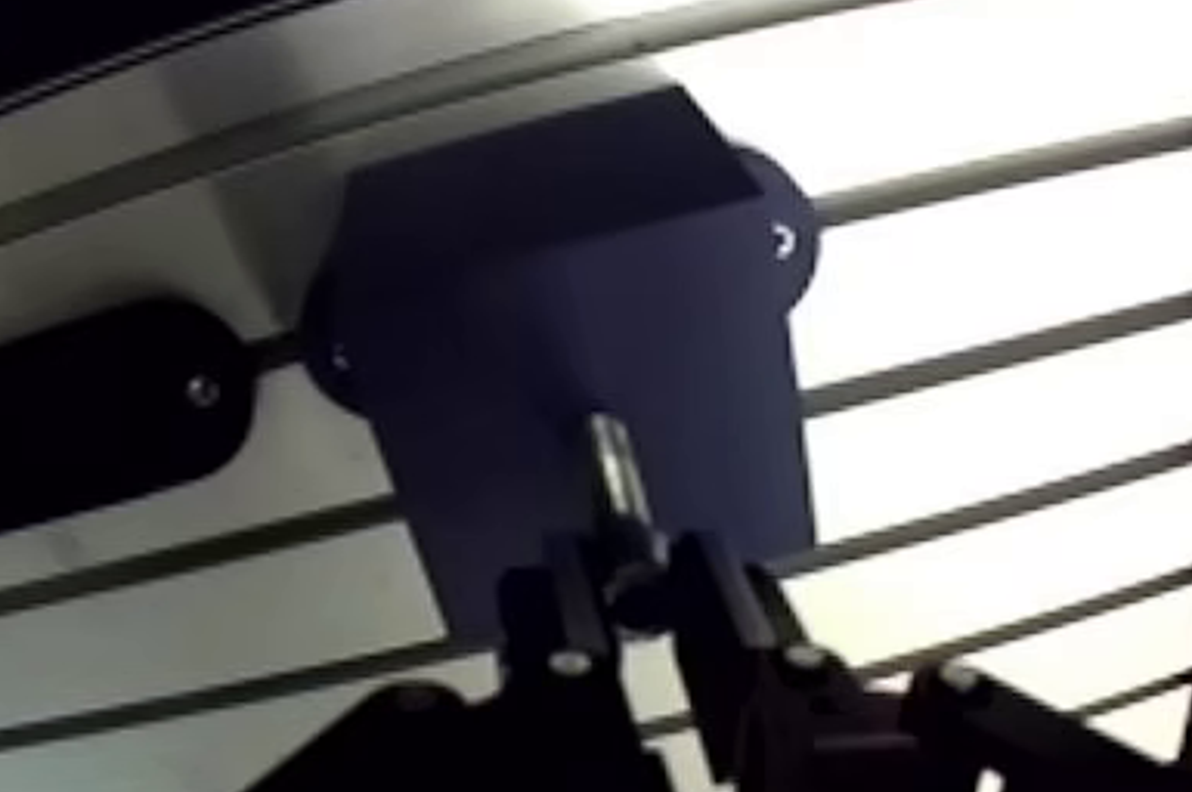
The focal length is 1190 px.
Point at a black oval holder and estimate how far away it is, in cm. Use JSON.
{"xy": [47, 422], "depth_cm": 27.2}
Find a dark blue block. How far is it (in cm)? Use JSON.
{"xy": [512, 273], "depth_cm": 19.0}
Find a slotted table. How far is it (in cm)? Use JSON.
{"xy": [973, 146], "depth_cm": 24.6}
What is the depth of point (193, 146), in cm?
25.2
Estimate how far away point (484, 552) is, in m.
0.219
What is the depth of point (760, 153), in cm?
24.4
